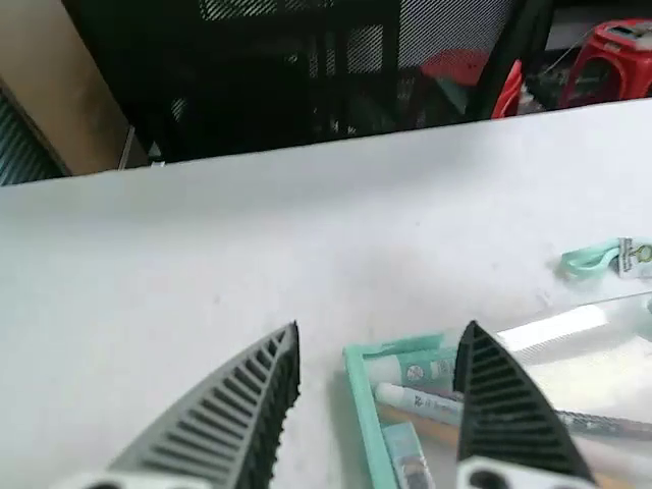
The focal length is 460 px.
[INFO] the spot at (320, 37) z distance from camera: 48.7 centimetres
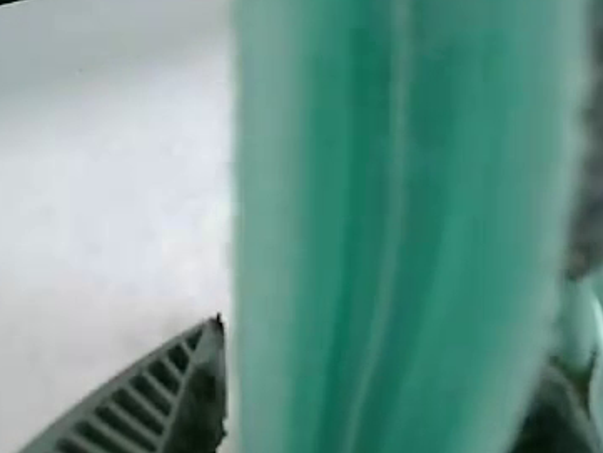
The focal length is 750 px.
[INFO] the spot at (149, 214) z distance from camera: 31.5 centimetres
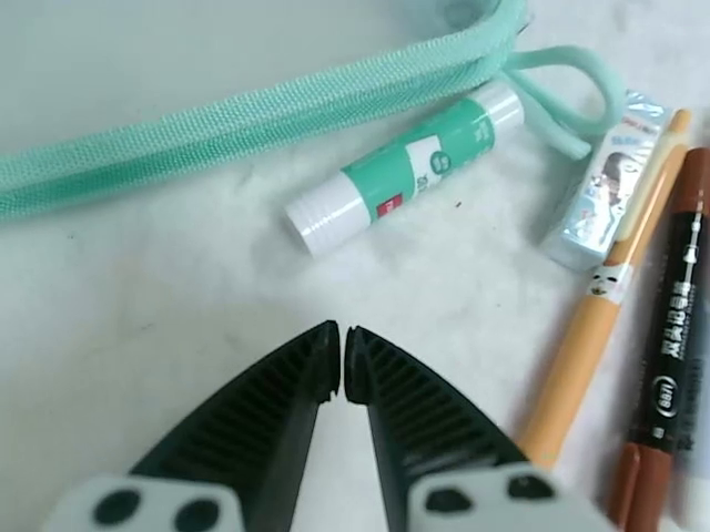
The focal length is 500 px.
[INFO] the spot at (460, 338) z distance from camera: 16.0 centimetres
